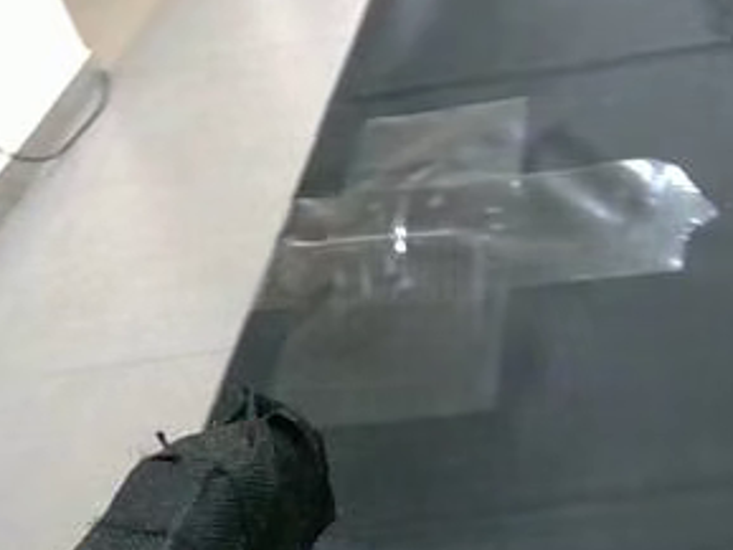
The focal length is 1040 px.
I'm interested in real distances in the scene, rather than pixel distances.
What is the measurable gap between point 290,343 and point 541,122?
123 mm

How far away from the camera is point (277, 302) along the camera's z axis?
297 millimetres

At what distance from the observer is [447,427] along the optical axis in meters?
0.238

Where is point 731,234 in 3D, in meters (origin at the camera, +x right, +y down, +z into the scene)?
(0.098, -0.011, 0.269)

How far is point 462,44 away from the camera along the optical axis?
0.409 meters

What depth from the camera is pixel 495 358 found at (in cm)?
25.3

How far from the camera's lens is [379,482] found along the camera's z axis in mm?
229

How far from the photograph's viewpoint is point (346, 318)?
281 millimetres

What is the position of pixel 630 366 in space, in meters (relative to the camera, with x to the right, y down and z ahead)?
(0.062, 0.022, 0.238)

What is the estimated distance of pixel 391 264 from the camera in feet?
0.975

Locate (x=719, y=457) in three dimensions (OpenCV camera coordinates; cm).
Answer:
(7.4, 3.9, 20.8)

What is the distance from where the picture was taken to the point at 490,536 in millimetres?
208

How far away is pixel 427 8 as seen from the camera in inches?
17.55
